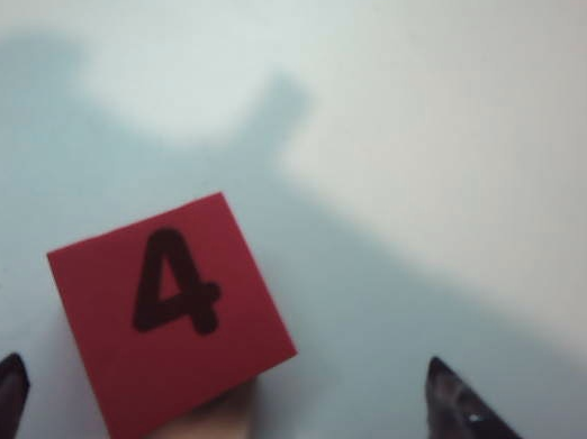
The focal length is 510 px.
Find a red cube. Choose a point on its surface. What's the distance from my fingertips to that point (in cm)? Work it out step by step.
Where the fingertips would meet: pixel (223, 375), depth ~ 9.5 cm
Red cube: pixel (175, 321), depth ~ 13.1 cm
Forward = object depth - fingertip depth = 13.1 - 9.5 = 3.6 cm
Right of the fingertips ~ -1.6 cm
Down from the fingertips ~ 0.1 cm
Total distance = sqrt(forward**2 + right**2 + down**2) = sqrt(3.6**2 + (-1.6)**2 + 0.1**2) = 3.9 cm
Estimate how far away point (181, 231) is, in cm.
14.1
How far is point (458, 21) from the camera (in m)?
0.289
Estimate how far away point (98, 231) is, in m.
0.186
